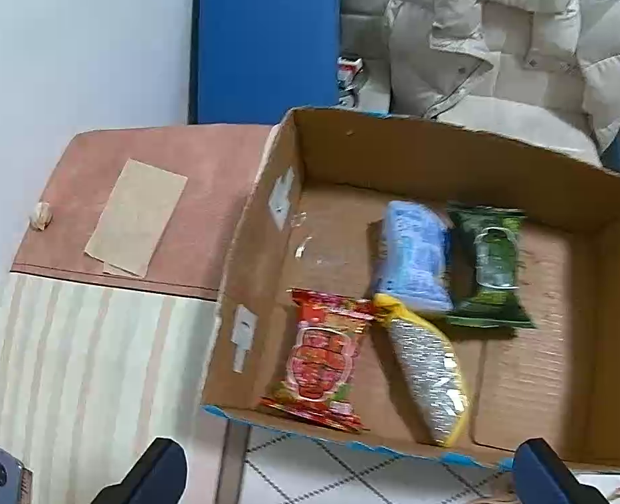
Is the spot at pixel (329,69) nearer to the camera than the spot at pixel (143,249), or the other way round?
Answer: spot at pixel (143,249)
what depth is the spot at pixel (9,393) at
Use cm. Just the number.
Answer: 36.5
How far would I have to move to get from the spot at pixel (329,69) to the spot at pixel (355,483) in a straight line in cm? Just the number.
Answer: 72.6
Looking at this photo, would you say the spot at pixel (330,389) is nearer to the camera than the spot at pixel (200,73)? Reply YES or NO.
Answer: YES
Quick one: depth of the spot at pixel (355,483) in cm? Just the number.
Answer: 30.4
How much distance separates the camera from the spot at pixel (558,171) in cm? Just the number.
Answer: 30.8
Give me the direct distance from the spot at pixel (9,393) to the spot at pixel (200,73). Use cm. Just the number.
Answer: 66.9
